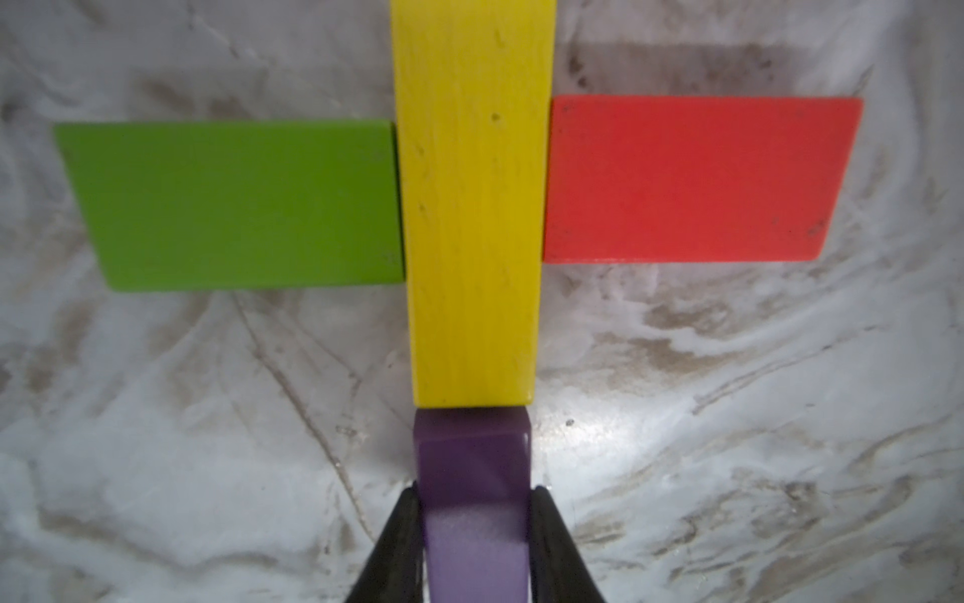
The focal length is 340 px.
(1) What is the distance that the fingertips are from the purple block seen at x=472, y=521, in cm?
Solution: 0.6 centimetres.
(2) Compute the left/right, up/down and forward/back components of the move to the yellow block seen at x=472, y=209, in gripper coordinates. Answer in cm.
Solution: 0.1 centimetres left, 7.5 centimetres up and 0.6 centimetres forward.
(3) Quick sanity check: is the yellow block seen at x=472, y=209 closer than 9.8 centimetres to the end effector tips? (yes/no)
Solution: Yes.
